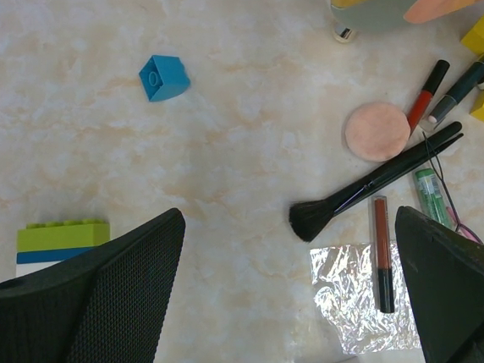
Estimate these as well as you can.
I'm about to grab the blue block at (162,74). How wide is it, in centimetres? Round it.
4 cm.

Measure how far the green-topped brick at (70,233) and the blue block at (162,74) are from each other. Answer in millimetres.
158 mm.

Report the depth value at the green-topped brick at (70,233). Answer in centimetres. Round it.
30 cm.

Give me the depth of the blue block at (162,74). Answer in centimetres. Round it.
33 cm.

